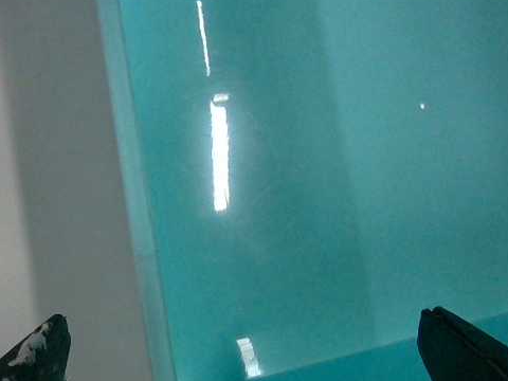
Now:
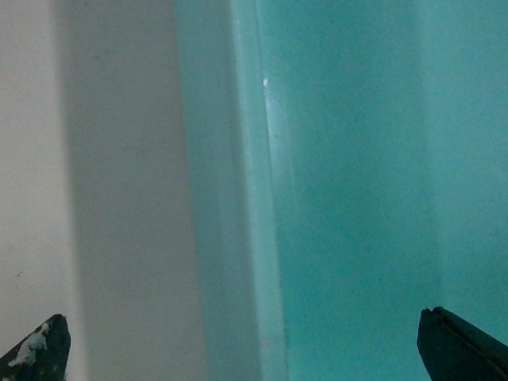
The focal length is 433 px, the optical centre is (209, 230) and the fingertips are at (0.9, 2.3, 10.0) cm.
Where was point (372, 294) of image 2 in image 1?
[305, 273]
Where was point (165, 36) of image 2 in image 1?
[98, 52]
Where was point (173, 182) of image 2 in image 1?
[112, 181]
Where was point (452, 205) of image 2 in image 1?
[366, 187]
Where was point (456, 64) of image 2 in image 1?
[359, 60]
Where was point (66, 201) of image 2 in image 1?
[16, 204]
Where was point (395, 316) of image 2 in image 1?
[326, 289]
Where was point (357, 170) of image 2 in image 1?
[281, 161]
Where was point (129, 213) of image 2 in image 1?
[75, 212]
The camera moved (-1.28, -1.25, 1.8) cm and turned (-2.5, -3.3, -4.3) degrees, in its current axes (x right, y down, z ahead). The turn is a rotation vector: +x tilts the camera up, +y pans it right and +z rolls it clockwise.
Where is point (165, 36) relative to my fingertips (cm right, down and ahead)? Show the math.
In image 1: (98, 52)
Lens distortion: small
Without the rotation = (98, 52) rotated by (2.5, 3.3, 4.3) degrees = (137, 25)
Shift in x = 137 - 165 = -28 px
Pixels from centre = 137 - 209 = -72 px
Depth = (focal length * move right - pixels from centre * move ahead) / shift = (433 * (-1.28) - (-72) * 1.8) / (-28) = (-554.24 - (-129.6)) / (-28) = -424.64 / (-28) = 15.2 cm
Right of the camera = (x - centre x) * depth / focal length = (165 - 209) * 15.2 / 433 = -1.5 cm
Down from the camera = (y - centre y) * depth / focal length = (36 - 230) * 15.2 / 433 = -6.8 cm
From the fingertips = (right, down, depth) - fingertips = (-1.5, -6.8, 15.2) - (0.9, 2.3, 10.0) = (-2.4, -9.1, 5.2) cm
Would the fingertips close on that exact spot? no
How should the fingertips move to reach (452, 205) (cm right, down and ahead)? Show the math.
In image 1: (366, 187)
Lens distortion: small
Without the rotation = (366, 187) rotated by (2.5, 3.3, 4.3) degrees = (399, 180)
Shift in x = 399 - 452 = -53 px
Pixels from centre = 399 - 209 = 190 px
Depth = (focal length * move right - pixels from centre * move ahead) / shift = (433 * (-1.28) - 190 * 1.8) / (-53) = (-554.24 - 342) / (-53) = -896.24 / (-53) = 16.9 cm
Right of the camera = (x - centre x) * depth / focal length = (452 - 209) * 16.9 / 433 = 9.5 cm
Down from the camera = (y - centre y) * depth / focal length = (205 - 230) * 16.9 / 433 = -1.0 cm
From the fingertips = (right, down, depth) - fingertips = (9.5, -1.0, 16.9) - (0.9, 2.3, 10.0) = (8.6, -3.3, 6.9) cm
Would the fingertips close on that exact spot? no
